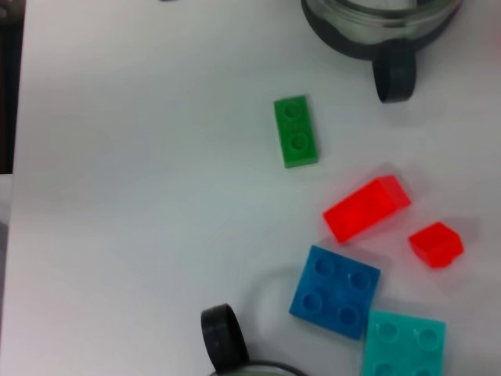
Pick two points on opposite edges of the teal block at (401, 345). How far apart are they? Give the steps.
Real size ~ 3.1 cm
Endpoints: (366, 342), (443, 350)
Size in the image = sqrt((443 - 366)**2 + (350 - 342)**2) = 77 px
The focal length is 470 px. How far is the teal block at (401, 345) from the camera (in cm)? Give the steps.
Depth = focal length * real size / size in the image = 470 * 3.1 / 77 = 18.9 cm
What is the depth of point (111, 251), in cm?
22.9
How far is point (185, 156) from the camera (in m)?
0.237
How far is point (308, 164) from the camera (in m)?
0.227
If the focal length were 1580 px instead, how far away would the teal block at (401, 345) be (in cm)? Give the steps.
Depth = focal length * real size / size in the image = 1580 * 3.1 / 77 = 63.6 cm
